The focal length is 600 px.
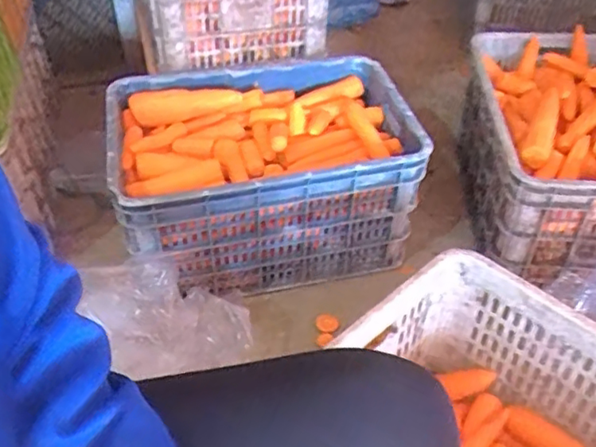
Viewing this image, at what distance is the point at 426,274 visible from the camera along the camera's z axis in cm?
76.5

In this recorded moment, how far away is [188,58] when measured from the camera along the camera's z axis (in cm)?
115.3

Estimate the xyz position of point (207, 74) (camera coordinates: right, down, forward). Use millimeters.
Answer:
(-172, -283, 1141)

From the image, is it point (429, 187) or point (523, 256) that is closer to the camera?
point (523, 256)

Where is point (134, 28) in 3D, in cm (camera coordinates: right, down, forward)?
(-41.6, -49.8, 153.3)

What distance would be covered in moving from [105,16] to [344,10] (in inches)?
29.68

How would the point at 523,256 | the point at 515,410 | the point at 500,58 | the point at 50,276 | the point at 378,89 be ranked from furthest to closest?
the point at 500,58 → the point at 378,89 → the point at 523,256 → the point at 515,410 → the point at 50,276

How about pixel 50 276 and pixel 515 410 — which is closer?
pixel 50 276

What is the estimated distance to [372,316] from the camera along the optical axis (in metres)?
0.739

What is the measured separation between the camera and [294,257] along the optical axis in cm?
107.4

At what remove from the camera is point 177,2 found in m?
1.106

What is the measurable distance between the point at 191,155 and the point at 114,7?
0.741 meters

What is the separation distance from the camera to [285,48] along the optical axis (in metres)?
1.206

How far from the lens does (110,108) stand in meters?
1.073

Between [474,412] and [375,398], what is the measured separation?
0.475 meters

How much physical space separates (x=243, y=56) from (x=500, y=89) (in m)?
0.523

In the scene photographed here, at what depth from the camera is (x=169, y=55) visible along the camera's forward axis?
3.822ft

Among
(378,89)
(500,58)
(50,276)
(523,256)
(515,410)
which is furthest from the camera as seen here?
(500,58)

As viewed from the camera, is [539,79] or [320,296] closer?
[320,296]

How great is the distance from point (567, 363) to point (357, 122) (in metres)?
0.563

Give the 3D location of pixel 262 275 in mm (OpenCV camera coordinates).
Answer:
(-64, 94, 1080)

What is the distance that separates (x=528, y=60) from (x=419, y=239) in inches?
18.49

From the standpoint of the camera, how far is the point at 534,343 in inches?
30.71
